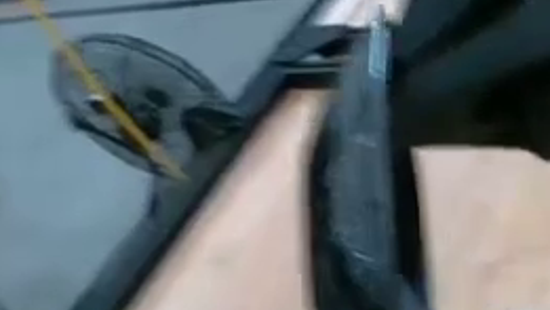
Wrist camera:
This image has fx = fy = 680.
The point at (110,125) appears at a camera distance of 6 feet.
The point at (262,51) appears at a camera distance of 9 feet.
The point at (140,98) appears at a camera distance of 6 feet.
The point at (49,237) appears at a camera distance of 8 feet.
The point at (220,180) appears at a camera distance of 2 feet.
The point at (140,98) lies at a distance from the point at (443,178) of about 5 feet.
